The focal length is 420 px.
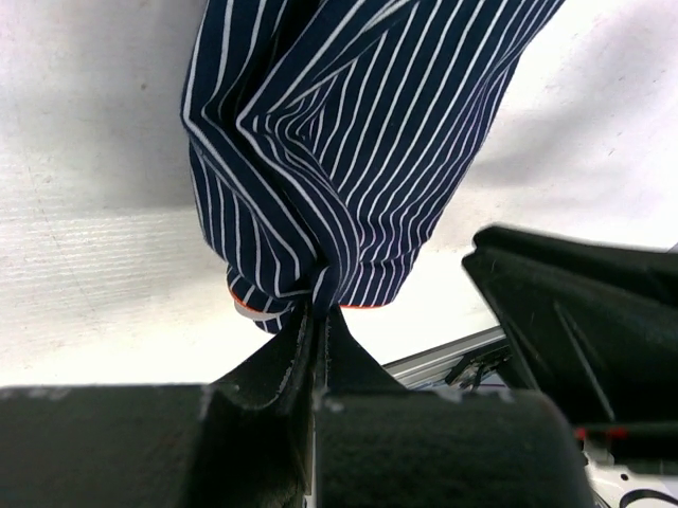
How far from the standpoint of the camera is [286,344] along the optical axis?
0.100 m

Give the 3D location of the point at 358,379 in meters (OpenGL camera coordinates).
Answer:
(0.004, -0.023, -0.079)

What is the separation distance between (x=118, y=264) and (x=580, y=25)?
0.215 meters

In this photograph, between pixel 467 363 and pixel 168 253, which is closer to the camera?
pixel 168 253

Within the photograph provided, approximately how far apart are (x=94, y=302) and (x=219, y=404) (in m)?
0.153

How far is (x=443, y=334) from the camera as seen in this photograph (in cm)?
39.3

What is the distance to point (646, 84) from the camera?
0.238 meters

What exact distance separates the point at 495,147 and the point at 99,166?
18.1 centimetres

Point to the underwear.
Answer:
(350,138)

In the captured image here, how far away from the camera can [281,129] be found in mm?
132

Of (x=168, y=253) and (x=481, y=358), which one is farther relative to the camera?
(x=481, y=358)

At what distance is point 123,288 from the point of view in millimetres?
166

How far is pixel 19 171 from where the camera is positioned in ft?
0.382

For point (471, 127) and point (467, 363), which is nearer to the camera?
point (471, 127)

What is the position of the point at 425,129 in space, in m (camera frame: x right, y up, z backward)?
(0.036, 0.053, -0.169)

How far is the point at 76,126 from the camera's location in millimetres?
115

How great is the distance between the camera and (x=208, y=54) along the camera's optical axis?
0.358 feet

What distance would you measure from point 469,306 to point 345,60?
0.941ft
